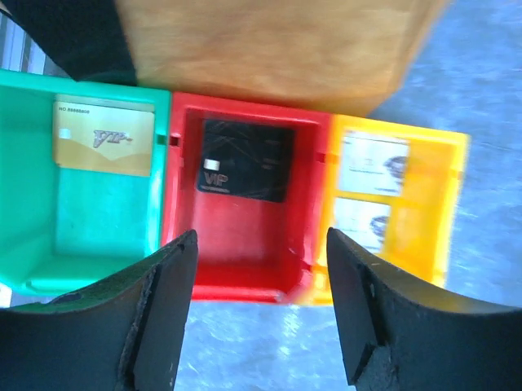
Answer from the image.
Query: After a horizontal flip of the image, would the black VIP card @ (247, 156) sit on the left side of the gold card @ (96, 138)?
A. yes B. no
Result: A. yes
Query: Which way must the camera pan, left or right, for the gold card @ (96, 138) to arrive at the middle of the frame?
A. left B. right
Result: A. left
